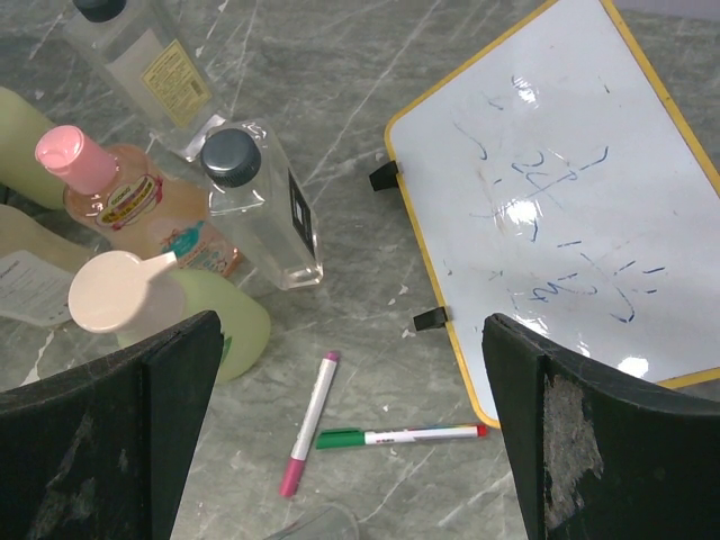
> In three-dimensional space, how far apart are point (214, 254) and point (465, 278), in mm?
221 millimetres
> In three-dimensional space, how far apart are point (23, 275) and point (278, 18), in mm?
404 millimetres
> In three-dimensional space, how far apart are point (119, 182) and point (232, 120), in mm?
251 millimetres
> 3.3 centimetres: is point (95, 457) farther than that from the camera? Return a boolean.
true
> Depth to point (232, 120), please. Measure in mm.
501 millimetres.
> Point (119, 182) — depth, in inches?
10.9 inches, roughly.
